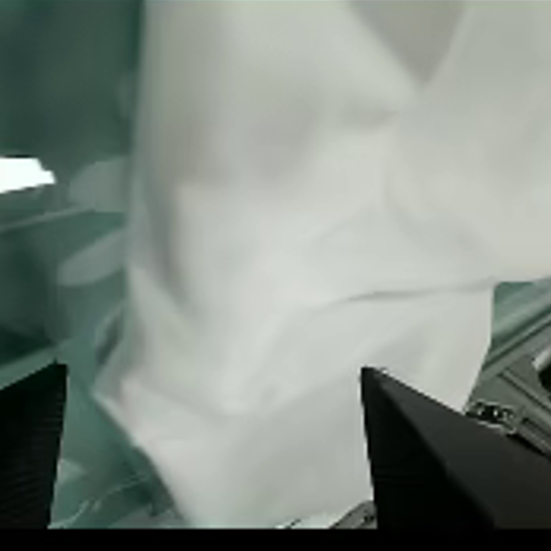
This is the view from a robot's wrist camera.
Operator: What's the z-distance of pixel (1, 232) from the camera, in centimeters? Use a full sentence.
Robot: In this image, the depth of pixel (1, 232) is roughly 14.4 cm.
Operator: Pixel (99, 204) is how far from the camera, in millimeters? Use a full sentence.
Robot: Pixel (99, 204) appears at a camera distance of 158 mm.
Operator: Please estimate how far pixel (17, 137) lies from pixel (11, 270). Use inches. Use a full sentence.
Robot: The distance of pixel (17, 137) from pixel (11, 270) is about 1.2 in.
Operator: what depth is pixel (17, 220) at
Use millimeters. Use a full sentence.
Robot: The depth of pixel (17, 220) is 145 mm.
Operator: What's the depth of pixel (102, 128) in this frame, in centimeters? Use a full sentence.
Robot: From where the picture was taken, pixel (102, 128) is about 14.7 cm away.
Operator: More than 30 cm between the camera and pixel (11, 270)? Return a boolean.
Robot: false
